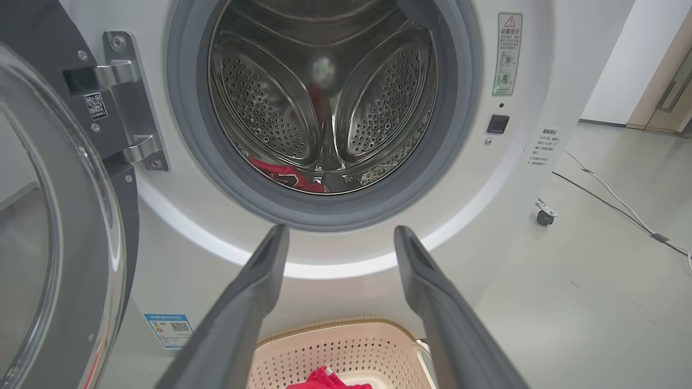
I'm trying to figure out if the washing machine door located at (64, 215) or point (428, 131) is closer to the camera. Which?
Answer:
the washing machine door located at (64, 215)
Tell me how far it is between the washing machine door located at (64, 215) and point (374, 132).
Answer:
~30.8 cm
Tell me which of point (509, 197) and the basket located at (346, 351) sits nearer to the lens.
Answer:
point (509, 197)
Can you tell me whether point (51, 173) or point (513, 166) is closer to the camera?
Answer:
point (51, 173)
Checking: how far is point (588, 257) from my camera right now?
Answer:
~85.1 cm
